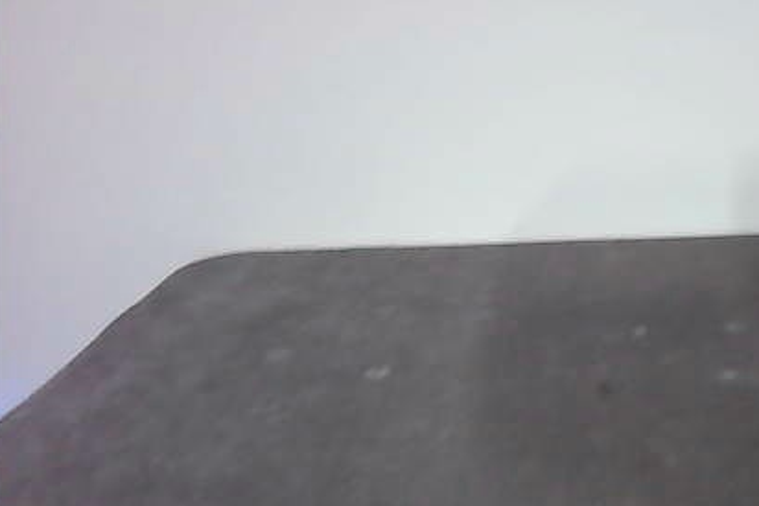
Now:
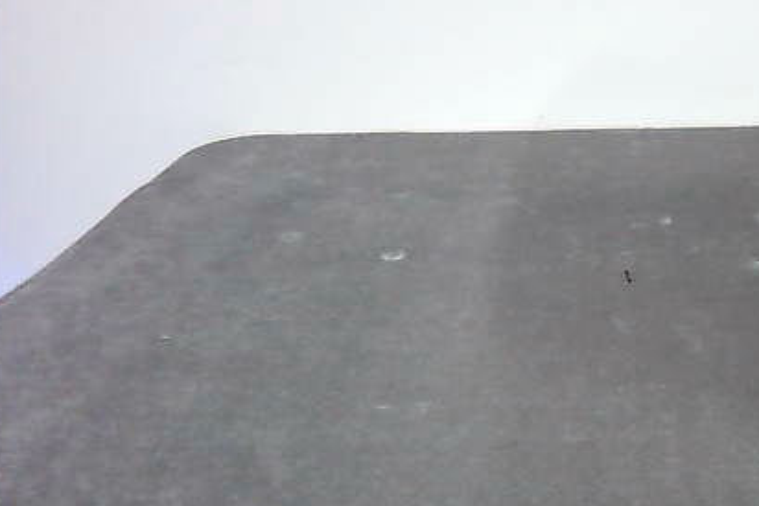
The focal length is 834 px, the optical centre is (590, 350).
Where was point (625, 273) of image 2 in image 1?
[601, 386]
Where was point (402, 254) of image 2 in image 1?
[386, 371]
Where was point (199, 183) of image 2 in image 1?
[189, 300]
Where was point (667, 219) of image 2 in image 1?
[640, 330]
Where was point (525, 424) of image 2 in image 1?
out of view
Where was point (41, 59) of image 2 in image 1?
[36, 183]
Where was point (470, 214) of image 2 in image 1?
[452, 328]
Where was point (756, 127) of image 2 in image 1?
[723, 237]
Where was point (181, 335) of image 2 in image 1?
[171, 459]
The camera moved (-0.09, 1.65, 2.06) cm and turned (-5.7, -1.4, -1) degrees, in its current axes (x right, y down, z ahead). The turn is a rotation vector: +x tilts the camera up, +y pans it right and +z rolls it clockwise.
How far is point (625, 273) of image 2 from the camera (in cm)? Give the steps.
Match in image 1: (601, 386)
Lens distortion: small
With the camera's turn undone = (601, 386) rotated by (5.7, 1.4, 1) degrees = (622, 303)
Shift in y = 303 − 273 = 30 px
Pixels from centre = 303 − 350 = -47 px
Depth = (focal length × move down − pixels from centre × move ahead) / shift = (834 × 1.65 − (-47) × 2.06) / 30 = (1376.1 − (-96.82)) / 30 = 1472.92 / 30 = 49.1 cm
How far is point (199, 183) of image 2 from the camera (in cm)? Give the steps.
Match in image 1: (189, 300)
Lens distortion: small
With the camera's turn undone = (189, 300) rotated by (5.7, 1.4, 1) degrees = (211, 210)
Shift in y = 210 − 183 = 27 px
Pixels from centre = 210 − 350 = -140 px
Depth = (focal length × move down − pixels from centre × move ahead) / shift = (834 × 1.65 − (-140) × 2.06) / 27 = (1376.1 − (-288.4)) / 27 = 1664.5 / 27 = 61.6 cm
